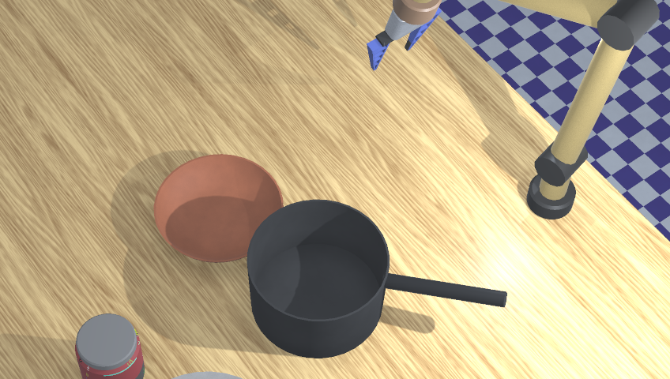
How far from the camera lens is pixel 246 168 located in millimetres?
2098

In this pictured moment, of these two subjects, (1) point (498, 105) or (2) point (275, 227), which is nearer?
(2) point (275, 227)

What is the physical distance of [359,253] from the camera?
2.03 m

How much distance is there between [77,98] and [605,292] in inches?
34.99

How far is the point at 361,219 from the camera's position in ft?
6.45

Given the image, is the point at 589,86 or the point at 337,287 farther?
the point at 337,287

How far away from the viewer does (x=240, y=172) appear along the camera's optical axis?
2.10 meters

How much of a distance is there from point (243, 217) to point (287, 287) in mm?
140

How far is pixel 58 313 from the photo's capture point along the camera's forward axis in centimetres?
198.2

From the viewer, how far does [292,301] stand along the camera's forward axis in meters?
2.00

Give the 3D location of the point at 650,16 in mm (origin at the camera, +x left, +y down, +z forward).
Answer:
(-397, -217, 1716)

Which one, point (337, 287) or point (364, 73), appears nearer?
point (337, 287)

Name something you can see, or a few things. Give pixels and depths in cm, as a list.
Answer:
- bowl (215, 206): 208.9 cm

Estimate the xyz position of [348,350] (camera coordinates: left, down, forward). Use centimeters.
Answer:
(-2.0, 23.2, 195.9)

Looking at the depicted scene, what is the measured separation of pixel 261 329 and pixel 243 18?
1.973ft

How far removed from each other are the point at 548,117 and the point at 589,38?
264 mm

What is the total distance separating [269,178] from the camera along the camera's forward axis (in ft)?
6.82

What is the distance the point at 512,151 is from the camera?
2168 millimetres
